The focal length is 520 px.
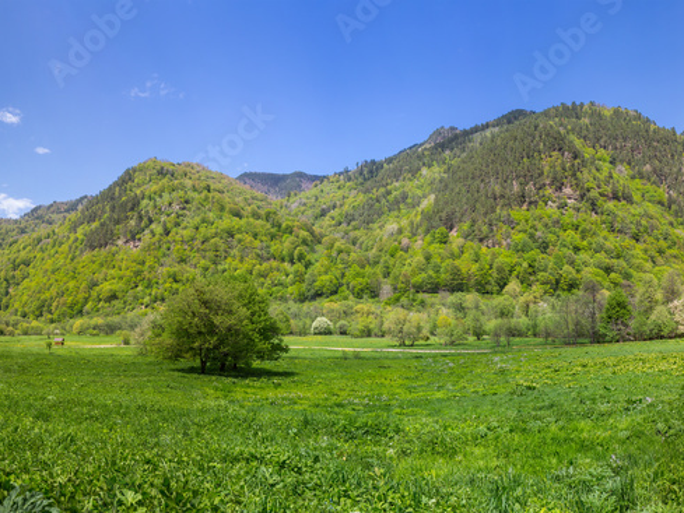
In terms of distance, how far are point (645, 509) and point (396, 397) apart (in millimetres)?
22033

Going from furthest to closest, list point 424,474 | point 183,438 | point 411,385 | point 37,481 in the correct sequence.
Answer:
point 411,385 > point 183,438 > point 424,474 > point 37,481

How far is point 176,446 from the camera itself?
34.8 ft

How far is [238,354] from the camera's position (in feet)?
153

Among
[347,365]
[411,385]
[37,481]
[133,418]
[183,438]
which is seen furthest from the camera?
[347,365]

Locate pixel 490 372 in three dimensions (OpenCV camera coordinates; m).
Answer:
(12.68, 10.39, 48.50)

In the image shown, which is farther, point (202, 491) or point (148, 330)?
point (148, 330)

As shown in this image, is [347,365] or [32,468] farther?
[347,365]

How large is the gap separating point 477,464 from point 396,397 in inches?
757

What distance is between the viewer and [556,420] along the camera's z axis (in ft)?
58.3

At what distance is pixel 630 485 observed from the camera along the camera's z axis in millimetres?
9902

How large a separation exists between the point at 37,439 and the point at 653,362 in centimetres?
3769

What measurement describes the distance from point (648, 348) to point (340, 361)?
37406 millimetres

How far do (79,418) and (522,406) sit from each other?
57.7 feet

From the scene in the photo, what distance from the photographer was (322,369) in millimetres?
58393

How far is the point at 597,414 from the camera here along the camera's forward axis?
17921 mm

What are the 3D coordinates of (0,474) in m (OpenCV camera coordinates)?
(-3.76, 2.39, 5.16)

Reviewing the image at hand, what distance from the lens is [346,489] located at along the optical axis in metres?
8.15

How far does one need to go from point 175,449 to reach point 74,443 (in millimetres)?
2093

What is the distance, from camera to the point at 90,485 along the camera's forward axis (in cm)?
635

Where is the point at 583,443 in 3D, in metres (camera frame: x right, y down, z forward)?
(5.78, 4.62, 13.69)

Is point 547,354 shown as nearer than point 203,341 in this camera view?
No

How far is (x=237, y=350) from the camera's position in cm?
4627
